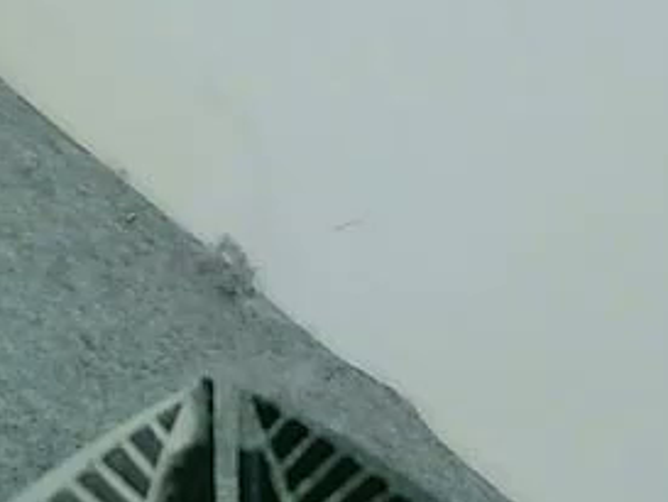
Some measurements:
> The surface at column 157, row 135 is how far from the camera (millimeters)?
Roughly 558 mm.
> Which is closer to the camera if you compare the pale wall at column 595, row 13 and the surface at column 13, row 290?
The surface at column 13, row 290 sits closer.
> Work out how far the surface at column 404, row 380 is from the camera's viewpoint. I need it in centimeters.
53.8 cm or so.
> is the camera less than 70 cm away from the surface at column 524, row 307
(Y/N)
Y
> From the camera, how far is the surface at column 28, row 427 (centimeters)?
Approximately 33.0 cm.
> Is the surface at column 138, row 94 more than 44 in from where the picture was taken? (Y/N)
N
